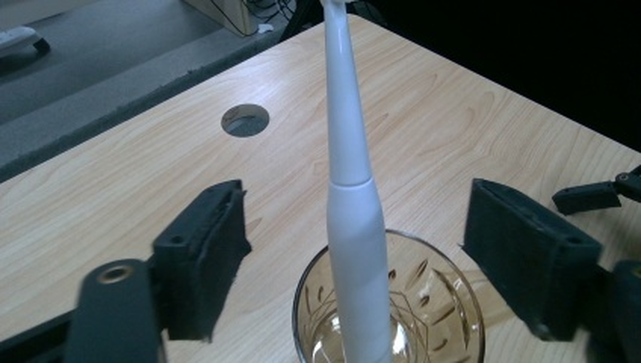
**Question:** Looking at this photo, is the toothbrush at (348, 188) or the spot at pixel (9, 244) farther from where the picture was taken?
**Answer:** The spot at pixel (9, 244)

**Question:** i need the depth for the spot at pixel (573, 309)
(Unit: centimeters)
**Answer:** 6.9 centimeters

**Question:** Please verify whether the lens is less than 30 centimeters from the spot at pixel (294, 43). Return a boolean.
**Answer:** False

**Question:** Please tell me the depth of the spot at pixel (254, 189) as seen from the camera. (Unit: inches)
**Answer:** 11.4 inches

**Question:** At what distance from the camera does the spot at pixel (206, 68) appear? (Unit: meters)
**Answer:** 1.366 meters

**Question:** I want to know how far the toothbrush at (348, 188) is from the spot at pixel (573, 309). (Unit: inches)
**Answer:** 2.7 inches

